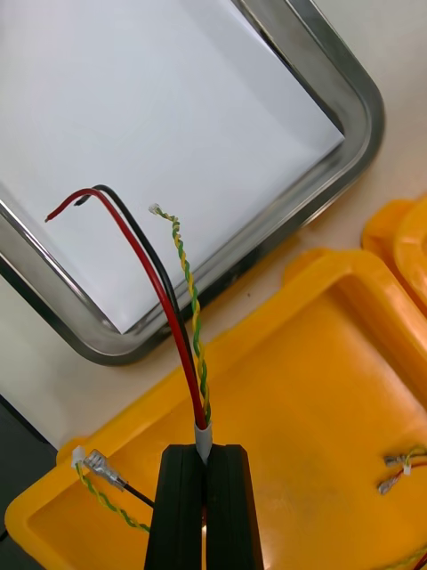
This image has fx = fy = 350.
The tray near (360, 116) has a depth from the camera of 21.0 cm.
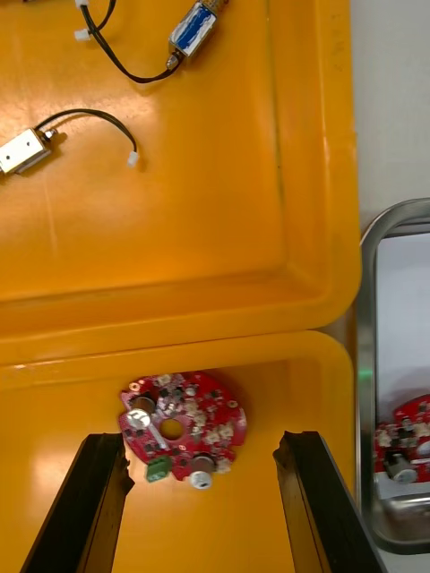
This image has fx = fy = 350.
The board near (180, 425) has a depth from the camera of 25.8 cm.
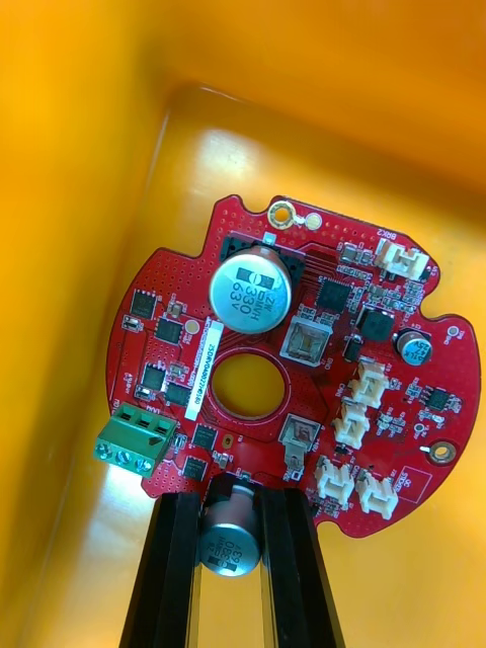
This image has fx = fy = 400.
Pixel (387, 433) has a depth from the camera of 11.0 cm.
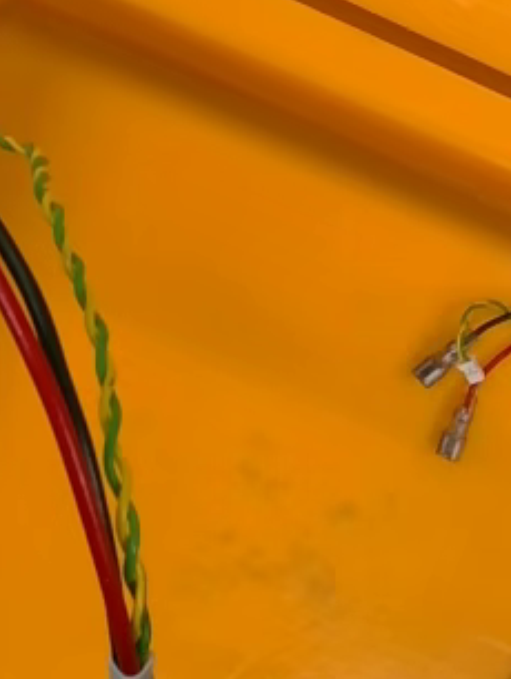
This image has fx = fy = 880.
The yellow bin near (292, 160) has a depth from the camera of 26.6 cm.
